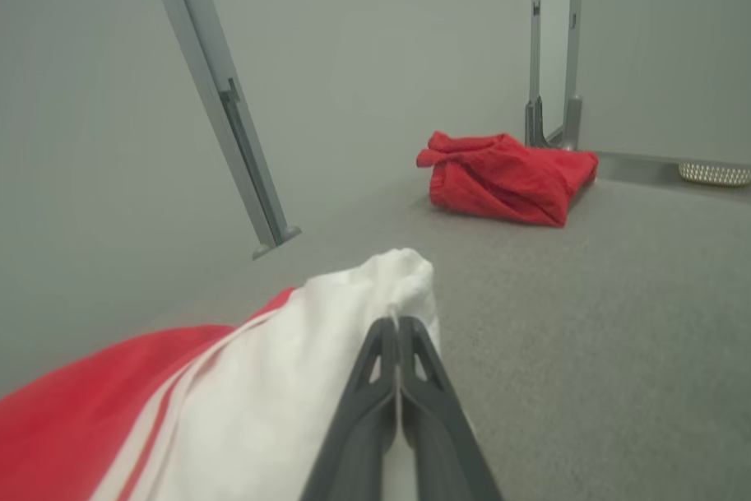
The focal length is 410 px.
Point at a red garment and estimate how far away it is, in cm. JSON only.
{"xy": [498, 178], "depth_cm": 35.9}
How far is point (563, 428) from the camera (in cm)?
19.6
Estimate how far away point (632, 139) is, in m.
1.100
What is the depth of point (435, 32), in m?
0.857
